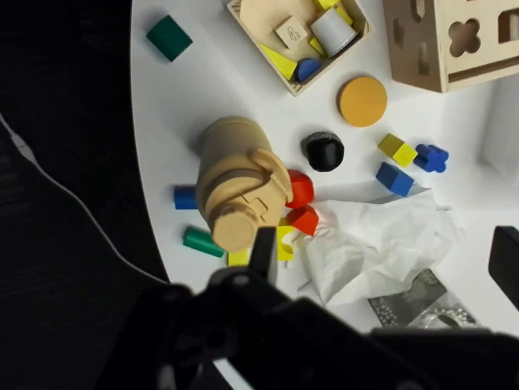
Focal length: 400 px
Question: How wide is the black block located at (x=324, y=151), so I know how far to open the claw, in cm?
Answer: 5.4 centimetres

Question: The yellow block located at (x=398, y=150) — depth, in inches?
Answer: 22.3 inches

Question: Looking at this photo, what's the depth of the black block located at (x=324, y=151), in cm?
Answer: 55.8 centimetres

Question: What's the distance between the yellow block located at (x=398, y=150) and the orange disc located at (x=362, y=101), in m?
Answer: 0.088 metres

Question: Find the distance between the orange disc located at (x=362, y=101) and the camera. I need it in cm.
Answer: 57.3 centimetres

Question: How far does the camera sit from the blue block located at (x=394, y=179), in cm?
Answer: 58.4 centimetres

